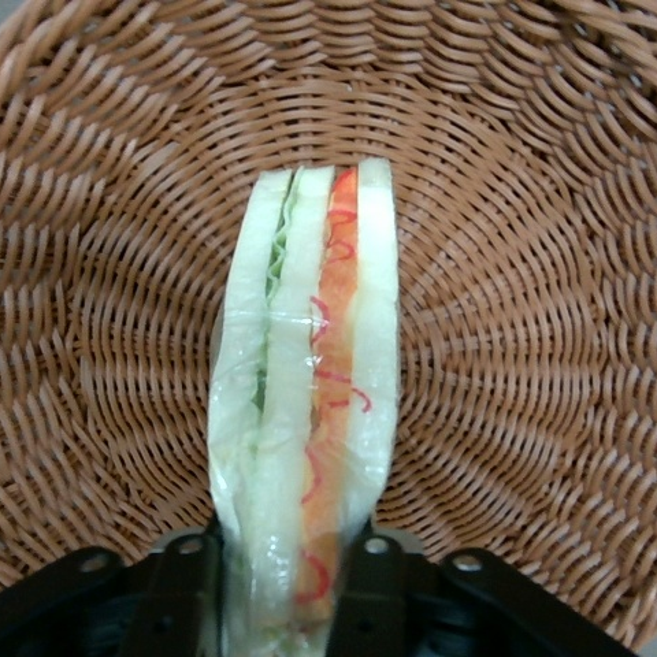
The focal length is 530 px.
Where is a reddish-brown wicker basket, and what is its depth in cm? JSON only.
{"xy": [582, 274], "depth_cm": 20.6}
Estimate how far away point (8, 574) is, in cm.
19.3
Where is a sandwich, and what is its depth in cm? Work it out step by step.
Pixel: (301, 397)
Edges: (208, 407), (397, 407)
Apparent span = 397 − 208 = 189 px
True span ≈ 4.8 cm
Depth = focal length × true span ÷ apparent span = 530 × 4.8 ÷ 189 = 13.5 cm
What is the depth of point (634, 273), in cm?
19.5
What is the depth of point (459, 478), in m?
0.224
